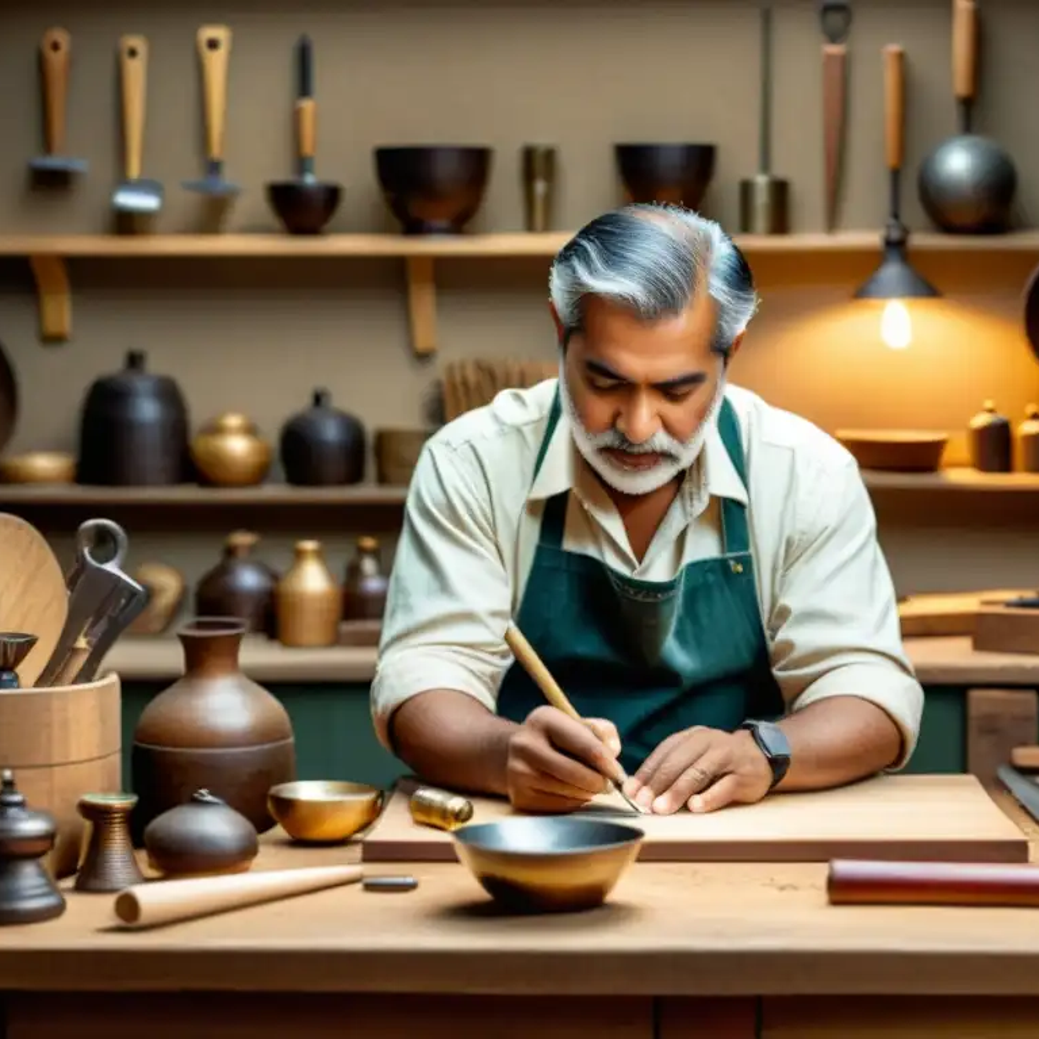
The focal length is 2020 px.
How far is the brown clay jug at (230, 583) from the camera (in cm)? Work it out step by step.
Opposite edges: (251, 532), (251, 633)
Actual span ~ 25.5 cm
Span in the image = 633 - 532 = 101 px
Depth = focal length * actual span / span in the image = 2020 * 25.5 / 101 = 510.0 cm
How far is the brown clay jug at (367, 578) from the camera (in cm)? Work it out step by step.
Opposite edges: (366, 535), (366, 620)
Actual span ~ 21.4 cm
Span in the image = 620 - 535 = 85 px
Depth = focal length * actual span / span in the image = 2020 * 21.4 / 85 = 508.6 cm
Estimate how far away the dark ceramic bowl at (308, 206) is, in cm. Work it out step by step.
Opposite edges: (266, 196), (342, 196)
Actual span ~ 19.2 cm
Span in the image = 342 - 266 = 76 px
Depth = focal length * actual span / span in the image = 2020 * 19.2 / 76 = 510.3 cm
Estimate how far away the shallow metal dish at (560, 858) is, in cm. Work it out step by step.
Opposite edges: (451, 835), (645, 835)
Actual span ~ 20.4 cm
Span in the image = 645 - 451 = 194 px
Depth = focal length * actual span / span in the image = 2020 * 20.4 / 194 = 212.4 cm
